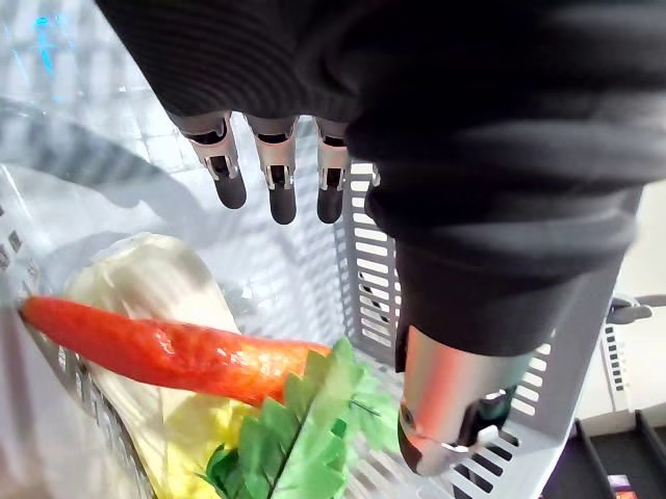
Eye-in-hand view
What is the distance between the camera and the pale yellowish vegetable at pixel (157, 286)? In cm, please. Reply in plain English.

The camera is separated from the pale yellowish vegetable at pixel (157, 286) by 18.0 centimetres.

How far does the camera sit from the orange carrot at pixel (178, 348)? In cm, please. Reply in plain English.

In camera coordinates, the orange carrot at pixel (178, 348) has a depth of 14.6 centimetres.

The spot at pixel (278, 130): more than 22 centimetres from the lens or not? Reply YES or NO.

NO.

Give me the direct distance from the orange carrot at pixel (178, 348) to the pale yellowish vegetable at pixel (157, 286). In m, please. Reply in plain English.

Straight-line distance, the orange carrot at pixel (178, 348) to the pale yellowish vegetable at pixel (157, 286): 0.052 metres.

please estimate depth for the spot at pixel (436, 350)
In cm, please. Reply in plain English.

Measured from the camera, the spot at pixel (436, 350) is 8.3 centimetres away.

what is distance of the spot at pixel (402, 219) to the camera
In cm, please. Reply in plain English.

The spot at pixel (402, 219) has a depth from the camera of 6.3 centimetres.

